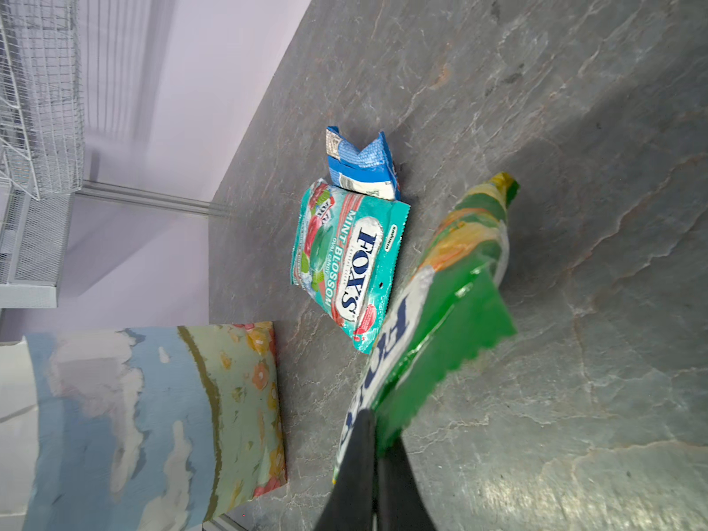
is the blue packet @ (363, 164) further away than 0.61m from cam no
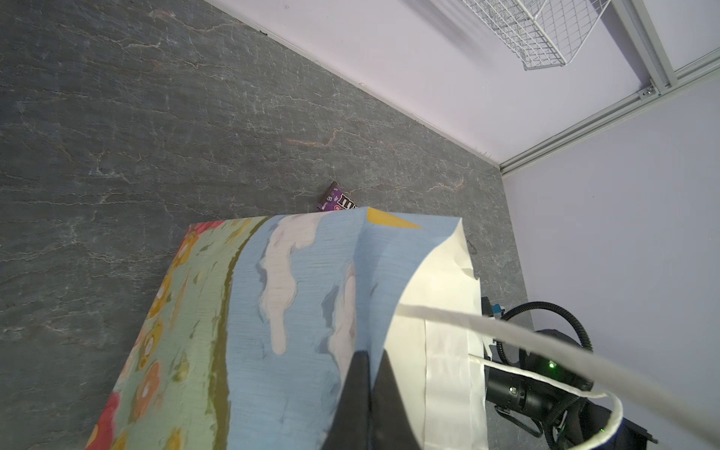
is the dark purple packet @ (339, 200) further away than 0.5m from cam no
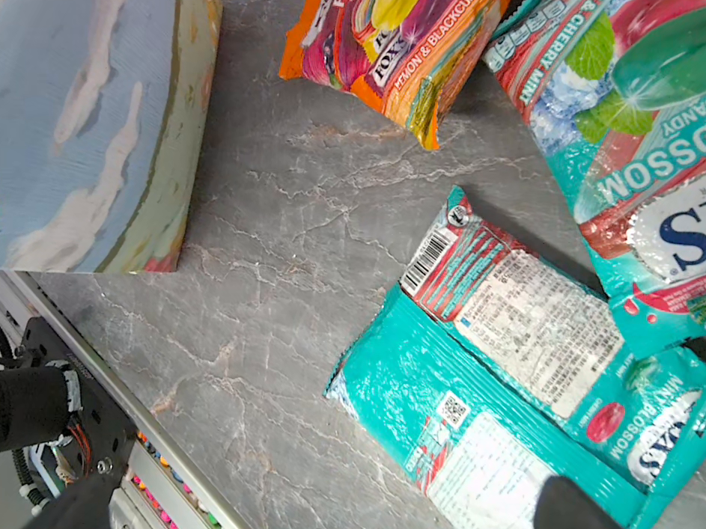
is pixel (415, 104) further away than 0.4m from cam no
